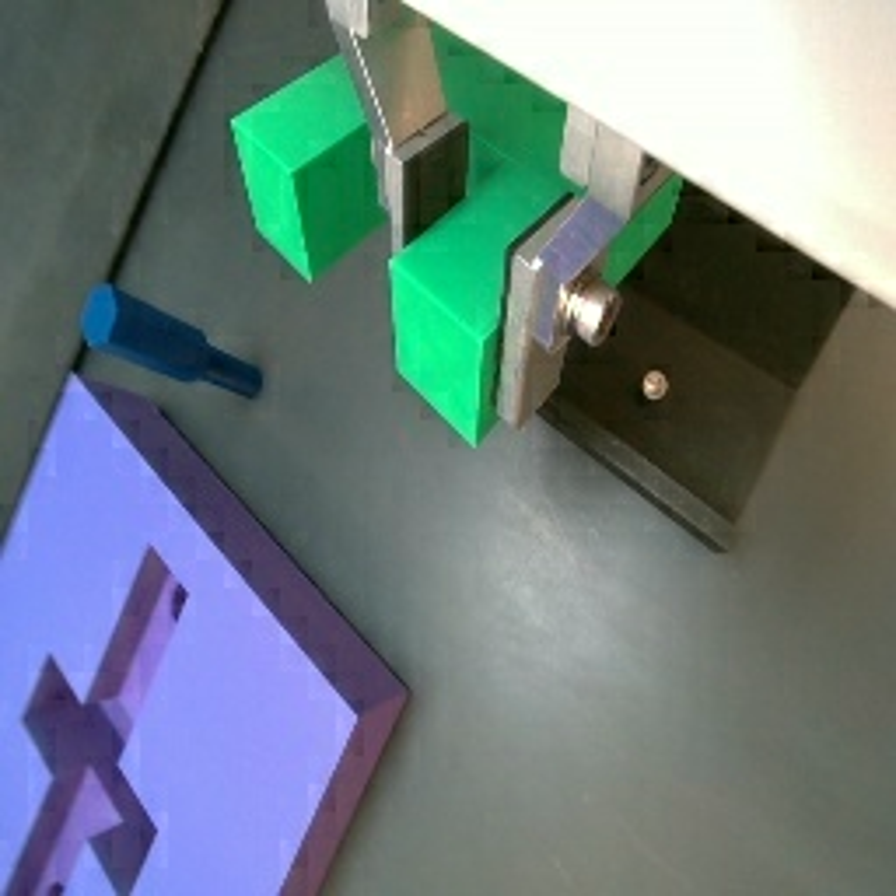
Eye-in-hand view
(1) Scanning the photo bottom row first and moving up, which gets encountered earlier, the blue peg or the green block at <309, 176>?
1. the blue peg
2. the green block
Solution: 1.
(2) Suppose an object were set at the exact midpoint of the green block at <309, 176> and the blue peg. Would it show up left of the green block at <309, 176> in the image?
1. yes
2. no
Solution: 1.
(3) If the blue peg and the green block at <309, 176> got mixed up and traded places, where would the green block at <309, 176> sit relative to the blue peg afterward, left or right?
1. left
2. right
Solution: 1.
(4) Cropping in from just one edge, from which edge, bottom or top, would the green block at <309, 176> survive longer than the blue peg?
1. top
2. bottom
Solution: 2.
